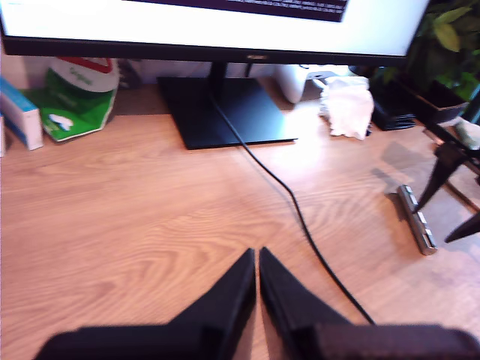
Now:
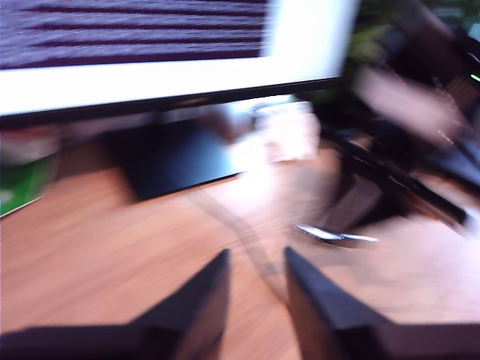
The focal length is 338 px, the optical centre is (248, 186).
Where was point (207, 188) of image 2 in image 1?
[255, 149]
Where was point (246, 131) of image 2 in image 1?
[299, 99]
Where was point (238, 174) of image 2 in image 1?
[288, 140]
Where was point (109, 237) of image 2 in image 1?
[158, 178]
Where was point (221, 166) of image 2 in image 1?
[273, 130]
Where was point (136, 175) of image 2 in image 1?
[189, 124]
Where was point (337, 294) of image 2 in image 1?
on the gripper
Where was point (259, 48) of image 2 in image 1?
[336, 10]
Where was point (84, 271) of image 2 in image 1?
[133, 205]
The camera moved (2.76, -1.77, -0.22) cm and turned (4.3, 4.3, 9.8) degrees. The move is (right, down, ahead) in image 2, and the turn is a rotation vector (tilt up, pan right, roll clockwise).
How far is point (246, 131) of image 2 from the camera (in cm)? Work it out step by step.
Same point in image 1: (299, 99)
Lens distortion: small
Without the rotation = (299, 99) rotated by (-4.3, -4.3, -9.8) degrees = (260, 121)
Disparity in x = 260 − 246 = 14 px
Pixels from centre = 260 − 248 = 12 px
Depth = (focal length × move right − pixels from centre × move ahead) ÷ disparity = (338 × 2.76 − 12 × (-0.22)) ÷ 14 = (932.88 − (-2.64)) ÷ 14 = 935.52 ÷ 14 = 66.8 cm
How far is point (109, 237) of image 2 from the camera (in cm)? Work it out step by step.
Same point in image 1: (158, 178)
Lens distortion: small
Without the rotation = (158, 178) rotated by (-4.3, -4.3, -9.8) degrees = (132, 221)
Disparity in x = 132 − 109 = 23 px
Pixels from centre = 132 − 248 = -116 px
Depth = (focal length × move right − pixels from centre × move ahead) ÷ disparity = (338 × 2.76 − (-116) × (-0.22)) ÷ 23 = (932.88 − 25.52) ÷ 23 = 907.36 ÷ 23 = 39.5 cm
